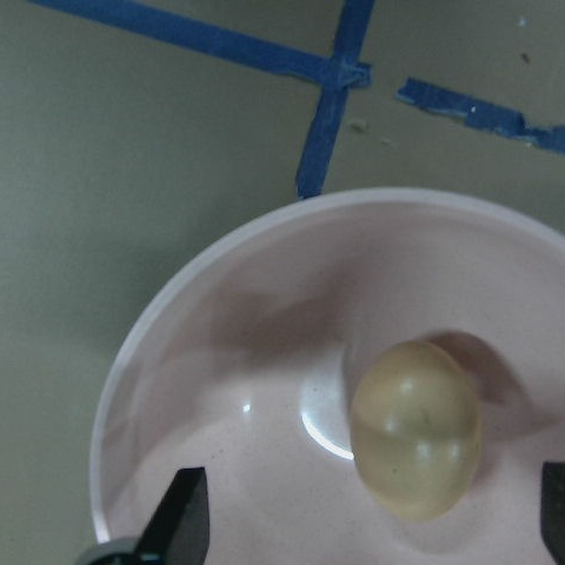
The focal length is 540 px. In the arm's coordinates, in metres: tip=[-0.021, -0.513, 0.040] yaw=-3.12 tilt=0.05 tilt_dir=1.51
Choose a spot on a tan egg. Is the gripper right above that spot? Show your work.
Tan egg: pixel (414, 425)
Going straight down, the gripper lands at: (368, 468)
Offset right in the image ~ 0.013 m
Offset up in the image ~ 0.015 m
Image right, in the arm's axes = (cos(yaw), sin(yaw)) = (cos(-3.12), sin(-3.12)) = (-1.000, -0.022)
Image up, in the arm's axes = (-sin(yaw), cos(yaw)) = (0.022, -1.000)
Move = offset right * image right + offset up * image up = 0.013 * (-1.000, -0.022) + 0.015 * (0.022, -1.000) = (-0.013, -0.015) m
New position = tip + move = (-0.021, -0.513) + (-0.013, -0.015) = (-0.034, -0.528) m
Length of the move = sqrt((-0.013)**2 + (-0.015)**2) = 0.01985 m
Lined up (within 0.02 m)? 0.01985 < 0.02, so yes
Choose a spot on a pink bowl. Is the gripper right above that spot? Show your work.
Pink bowl: pixel (183, 353)
Going straight down, the gripper lands at: (368, 468)
Offset right in the image ~ -0.055 m
Offset up in the image ~ 0.037 m
Image right, in the arm's axes = (cos(yaw), sin(yaw)) = (cos(-3.12), sin(-3.12)) = (-1.000, -0.022)
Image up, in the arm's axes = (-sin(yaw), cos(yaw)) = (0.022, -1.000)
Move = offset right * image right + offset up * image up = -0.055 * (-1.000, -0.022) + 0.037 * (0.022, -1.000) = (0.056, -0.036) m
New position = tip + move = (-0.021, -0.513) + (0.056, -0.036) = (0.035, -0.549) m
Length of the move = sqrt(0.056**2 + (-0.036)**2) = 0.067 m
Lined up (within 0.02 m)? 0.067 >= 0.02, so no
